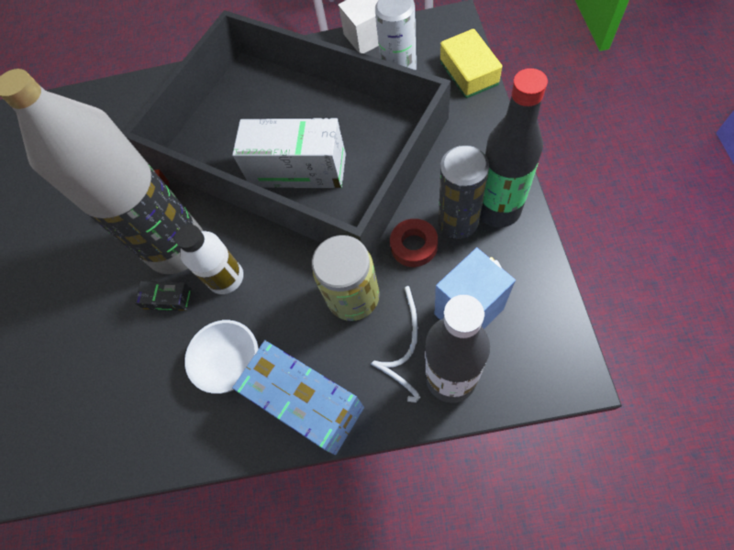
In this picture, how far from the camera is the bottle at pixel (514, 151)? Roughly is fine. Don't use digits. fifty-four centimetres
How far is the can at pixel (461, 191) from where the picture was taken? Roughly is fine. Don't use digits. fifty-seven centimetres
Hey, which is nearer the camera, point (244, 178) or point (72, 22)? point (244, 178)
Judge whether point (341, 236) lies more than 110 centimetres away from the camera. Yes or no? no
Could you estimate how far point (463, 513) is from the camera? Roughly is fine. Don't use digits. one hundred thirty-five centimetres
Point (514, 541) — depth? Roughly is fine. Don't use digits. one hundred thirty-one centimetres
